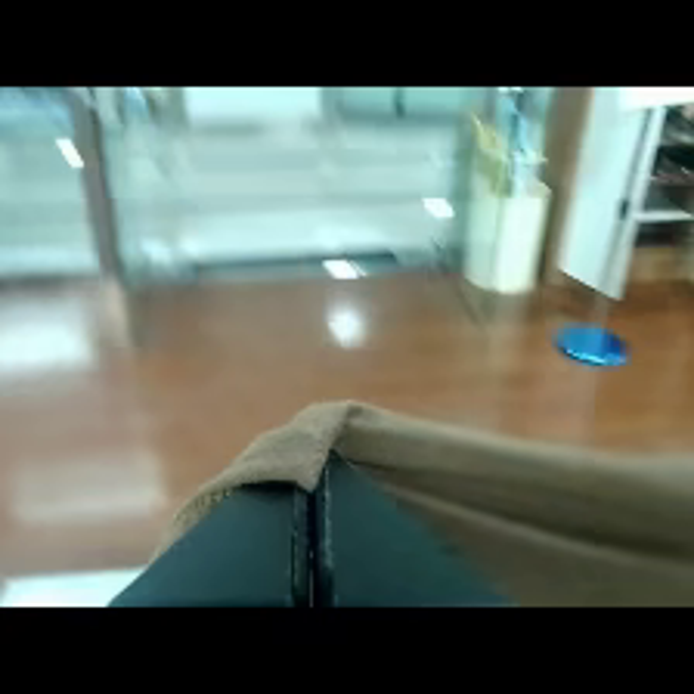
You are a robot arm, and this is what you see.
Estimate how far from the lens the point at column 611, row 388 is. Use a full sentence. The point at column 611, row 388 has a depth from the camera of 1.185 meters.
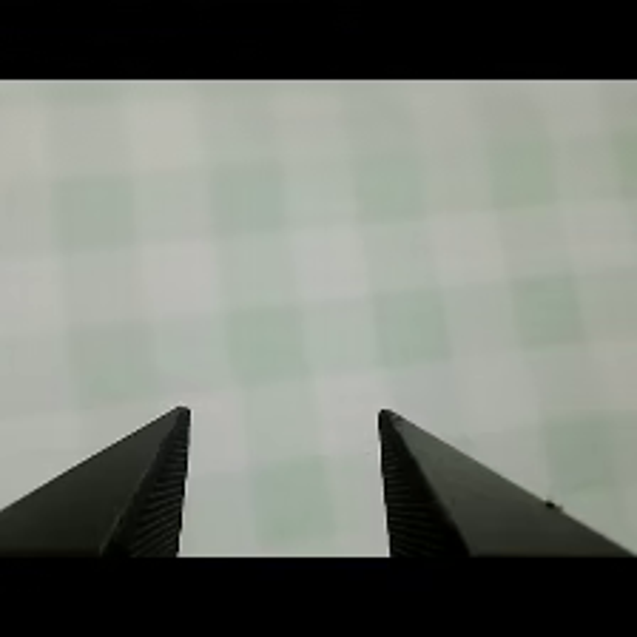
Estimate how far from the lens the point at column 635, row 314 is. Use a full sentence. The point at column 635, row 314 has a depth from the camera of 0.374 meters.
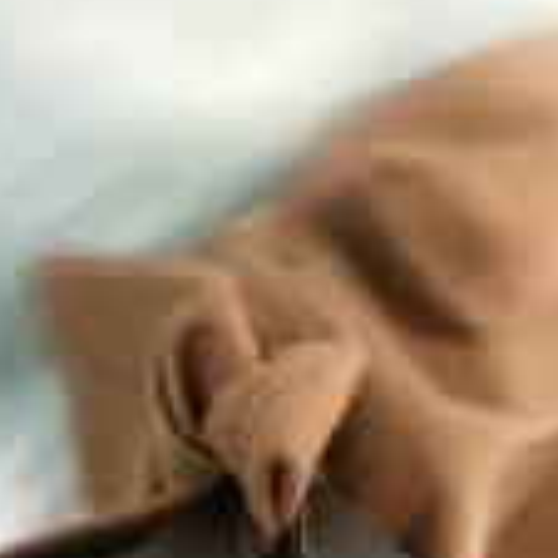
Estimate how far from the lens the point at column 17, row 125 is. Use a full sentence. The point at column 17, row 125 has a depth from the camera of 0.254 meters.
